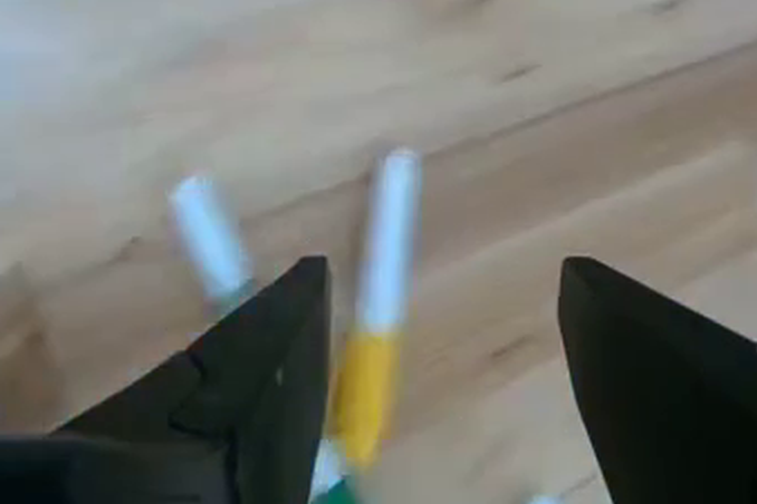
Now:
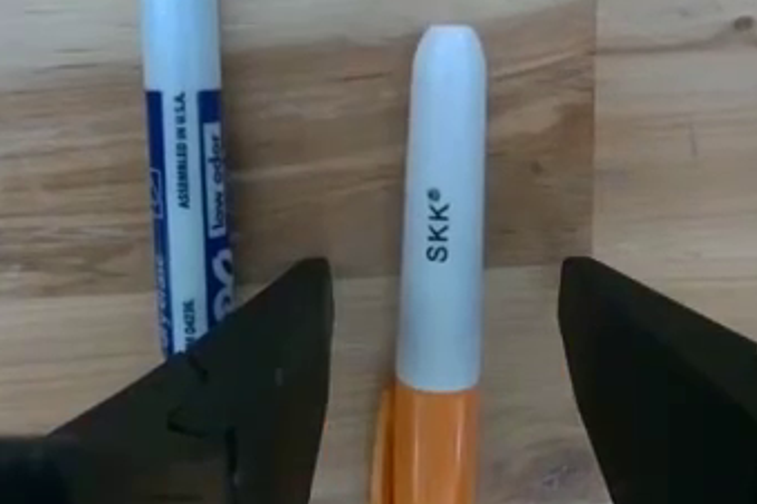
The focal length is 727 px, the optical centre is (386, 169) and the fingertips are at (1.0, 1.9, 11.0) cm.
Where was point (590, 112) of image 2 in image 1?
[42, 335]
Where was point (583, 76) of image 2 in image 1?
[32, 313]
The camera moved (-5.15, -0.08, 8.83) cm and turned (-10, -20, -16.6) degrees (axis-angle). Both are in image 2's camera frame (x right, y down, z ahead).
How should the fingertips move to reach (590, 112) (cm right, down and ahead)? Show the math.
In image 1: (42, 335)
Lens distortion: small
Corrected for the turn = (42, 335) rotated by (10, 20, 16.6) degrees = (307, 138)
Disparity in x = 307 − 590 = -283 px
Pixels from centre = 307 − 386 = -79 px
Depth = (focal length × move right − pixels from centre × move ahead) / disparity = (727 × (-5.15) − (-79) × 8.83) / (-283) = (-3744.05 − (-697.57)) / (-283) = -3046.48 / (-283) = 10.8 cm
Right of the camera = (x − centre x) × depth / focal length = (590 − 386) × 10.8 / 727 = 3.0 cm
Down from the camera = (y − centre y) × depth / focal length = (112 − 169) × 10.8 / 727 = -0.8 cm
From the fingertips = (right, down, depth) − fingertips = (3.0, -0.8, 10.8) − (1.0, 1.9, 11.0) = (2.0, -2.7, -0.2) cm
Between the fingers? no
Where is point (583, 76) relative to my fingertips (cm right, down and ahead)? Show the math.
In image 1: (32, 313)
Lens distortion: small
Corrected for the turn = (32, 313) rotated by (10, 20, 16.6) degrees = (304, 116)
Disparity in x = 304 − 583 = -279 px
Pixels from centre = 304 − 386 = -82 px
Depth = (focal length × move right − pixels from centre × move ahead) / disparity = (727 × (-5.15) − (-82) × 8.83) / (-279) = (-3744.05 − (-724.06)) / (-279) = -3019.99 / (-279) = 10.8 cm
Right of the camera = (x − centre x) × depth / focal length = (583 − 386) × 10.8 / 727 = 2.9 cm
Down from the camera = (y − centre y) × depth / focal length = (76 − 169) × 10.8 / 727 = -1.4 cm
From the fingertips = (right, down, depth) − fingertips = (2.9, -1.4, 10.8) − (1.0, 1.9, 11.0) = (1.9, -3.3, -0.2) cm
Between the fingers? no
